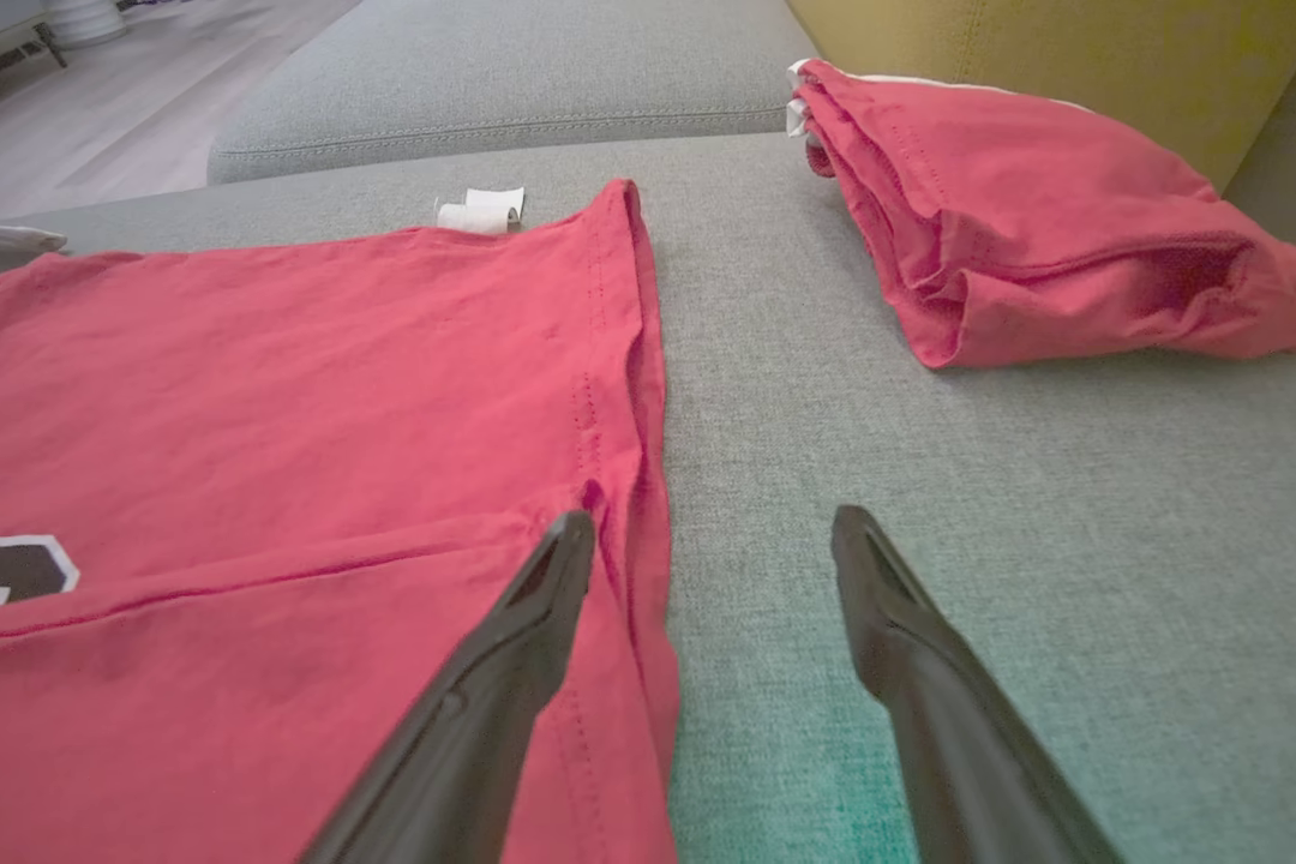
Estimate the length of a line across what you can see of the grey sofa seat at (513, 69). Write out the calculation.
Real size ≈ 48.3 cm
Edges: (249, 95), (808, 42)
Size in the image = √((808 − 249)² + (95 − 42)²) = 562 px
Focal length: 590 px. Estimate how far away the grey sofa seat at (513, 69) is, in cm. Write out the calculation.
Depth = focal length × real size / size in the image = 590 × 48.3 / 562 = 50.7 cm
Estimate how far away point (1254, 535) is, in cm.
14.6
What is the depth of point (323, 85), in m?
0.466
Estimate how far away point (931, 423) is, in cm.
16.7
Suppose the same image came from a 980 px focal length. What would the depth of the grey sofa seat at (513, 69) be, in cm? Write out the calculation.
Depth = focal length × real size / size in the image = 980 × 48.3 / 562 = 84.2 cm
